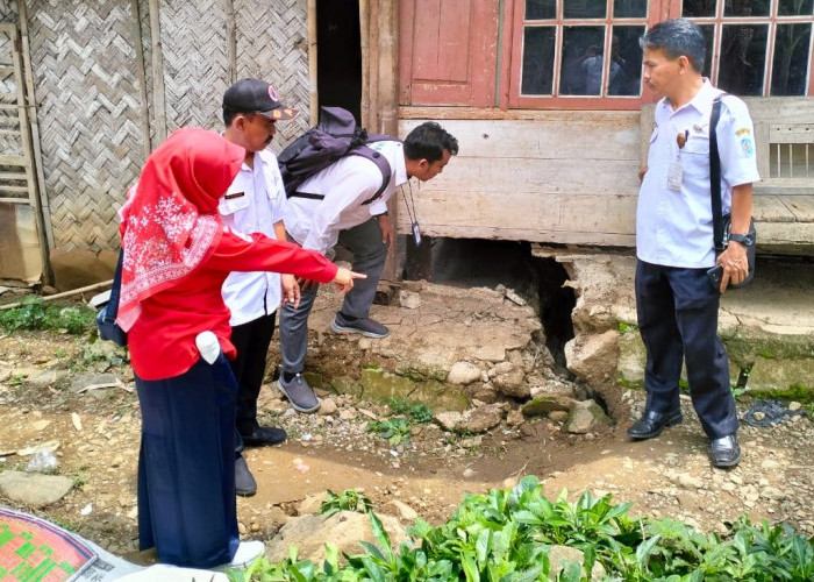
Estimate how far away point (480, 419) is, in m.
4.734
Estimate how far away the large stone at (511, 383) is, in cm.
485.9
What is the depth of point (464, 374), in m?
4.863
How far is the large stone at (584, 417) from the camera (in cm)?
459.0
